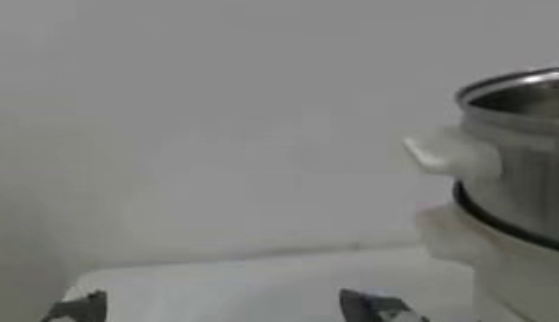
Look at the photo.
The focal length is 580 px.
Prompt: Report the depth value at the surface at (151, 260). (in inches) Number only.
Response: 29.6

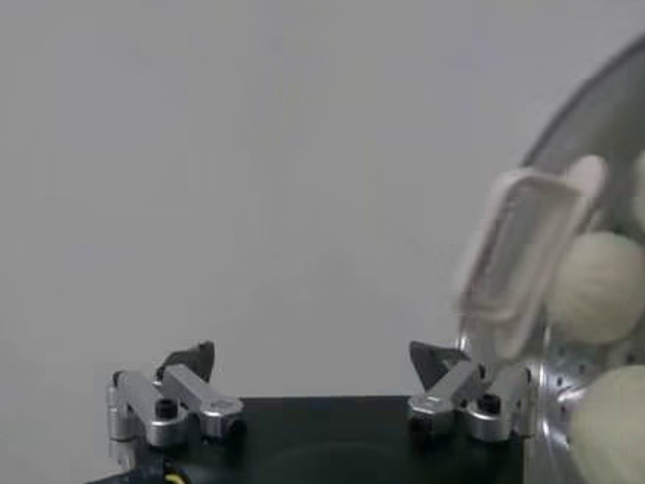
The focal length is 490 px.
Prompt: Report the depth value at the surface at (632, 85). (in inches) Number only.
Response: 12.7

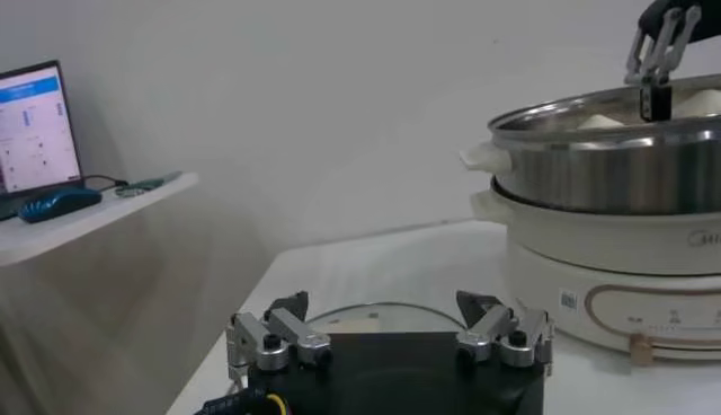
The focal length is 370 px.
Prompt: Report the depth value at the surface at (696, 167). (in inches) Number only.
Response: 10.6

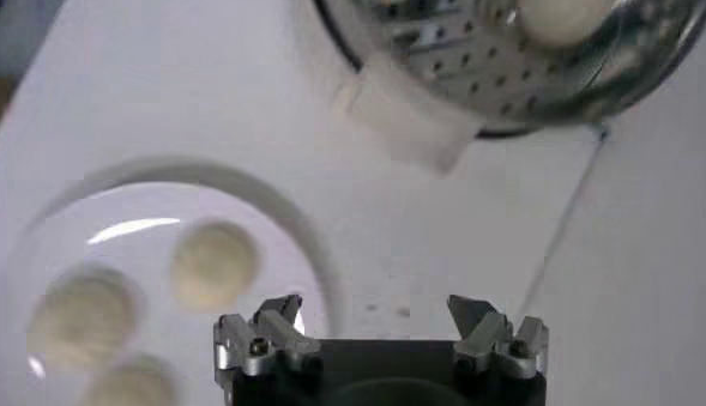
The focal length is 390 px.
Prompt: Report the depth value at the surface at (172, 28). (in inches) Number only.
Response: 15.3

